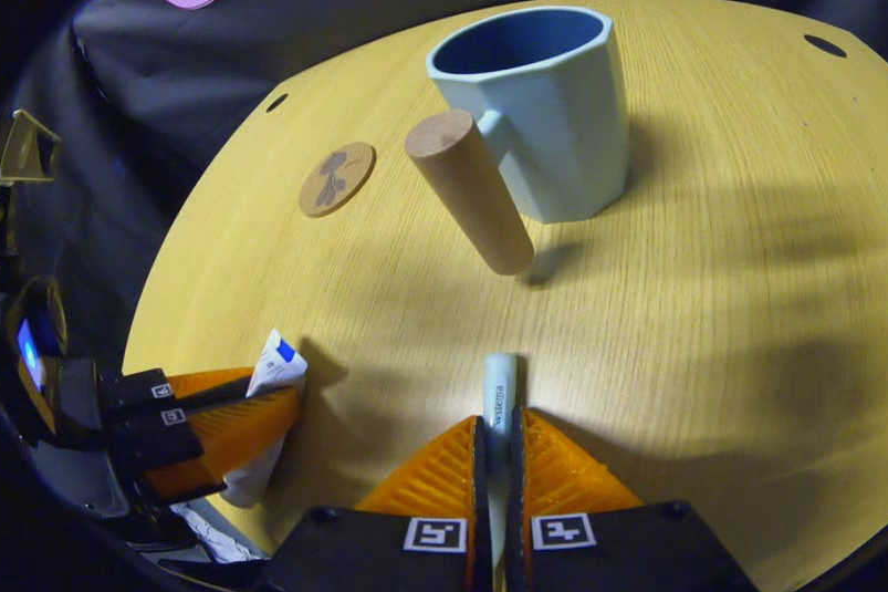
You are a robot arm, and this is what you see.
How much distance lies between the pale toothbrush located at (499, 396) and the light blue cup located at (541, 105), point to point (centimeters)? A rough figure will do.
That's roughly 13 cm.
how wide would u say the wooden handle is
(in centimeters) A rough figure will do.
That'd be about 2 cm.
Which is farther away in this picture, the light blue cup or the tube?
That's the tube.
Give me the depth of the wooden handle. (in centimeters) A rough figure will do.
Its depth is about 10 cm.
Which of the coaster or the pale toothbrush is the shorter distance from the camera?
Pretty sure it's the pale toothbrush.
